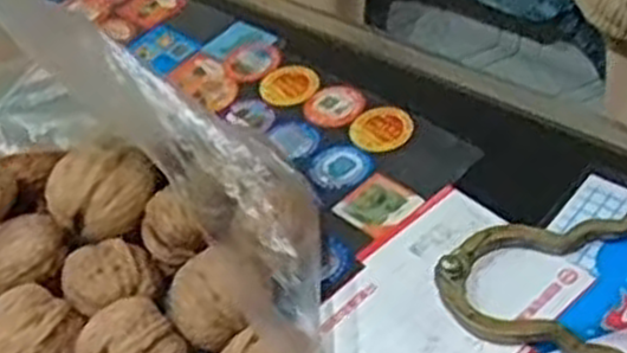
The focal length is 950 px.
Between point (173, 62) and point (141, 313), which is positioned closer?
point (141, 313)

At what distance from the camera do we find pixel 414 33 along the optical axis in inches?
31.30

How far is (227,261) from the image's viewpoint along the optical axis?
0.36 meters

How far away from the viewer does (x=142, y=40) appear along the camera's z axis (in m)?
0.54

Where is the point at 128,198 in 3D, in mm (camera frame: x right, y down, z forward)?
(-74, 9, 398)

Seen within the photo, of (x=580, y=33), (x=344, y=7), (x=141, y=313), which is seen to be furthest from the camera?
(x=344, y=7)

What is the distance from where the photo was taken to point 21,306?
36.6cm

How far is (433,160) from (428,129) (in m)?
0.02

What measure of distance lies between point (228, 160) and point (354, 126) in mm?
95

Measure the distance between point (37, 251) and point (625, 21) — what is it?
1.376 feet

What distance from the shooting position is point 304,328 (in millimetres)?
348

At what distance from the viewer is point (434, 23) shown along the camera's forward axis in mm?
776

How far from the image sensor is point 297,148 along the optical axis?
462mm

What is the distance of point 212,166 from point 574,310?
15.6 centimetres

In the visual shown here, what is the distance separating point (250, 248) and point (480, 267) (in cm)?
9.6

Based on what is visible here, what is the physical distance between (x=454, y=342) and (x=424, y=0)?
1.485 ft

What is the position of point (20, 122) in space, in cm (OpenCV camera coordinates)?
(-12.1, -2.2, 41.7)

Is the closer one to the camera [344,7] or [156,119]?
[156,119]

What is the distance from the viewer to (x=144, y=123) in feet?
1.24

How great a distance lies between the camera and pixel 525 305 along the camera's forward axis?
1.222ft

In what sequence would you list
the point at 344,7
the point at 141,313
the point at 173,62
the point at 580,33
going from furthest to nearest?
the point at 344,7 > the point at 580,33 > the point at 173,62 > the point at 141,313

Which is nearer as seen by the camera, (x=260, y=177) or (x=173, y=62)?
(x=260, y=177)

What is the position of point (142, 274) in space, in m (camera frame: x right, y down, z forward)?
(-0.066, 0.038, 0.378)
